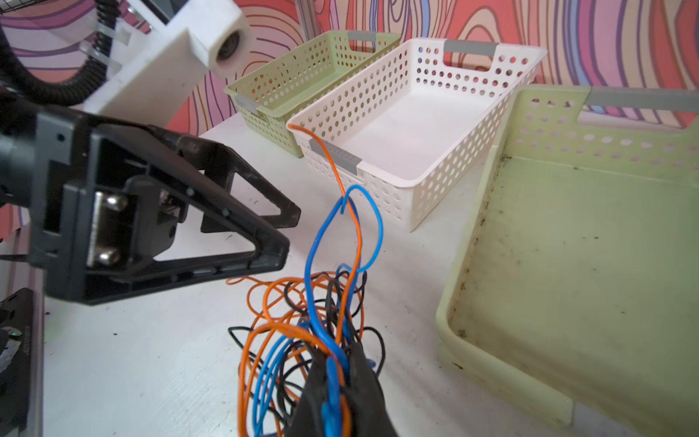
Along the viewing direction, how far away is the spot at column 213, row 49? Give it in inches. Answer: Somewhere near 4.9 in.
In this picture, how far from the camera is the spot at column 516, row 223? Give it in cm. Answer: Somewhere near 26.1 cm.
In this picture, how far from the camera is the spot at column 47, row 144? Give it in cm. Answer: Maybe 9.0 cm.
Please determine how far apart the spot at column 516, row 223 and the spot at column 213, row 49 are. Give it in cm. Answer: 30.2 cm
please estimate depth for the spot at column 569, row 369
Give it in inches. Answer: Somewhere near 7.1 in.
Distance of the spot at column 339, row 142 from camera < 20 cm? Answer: no
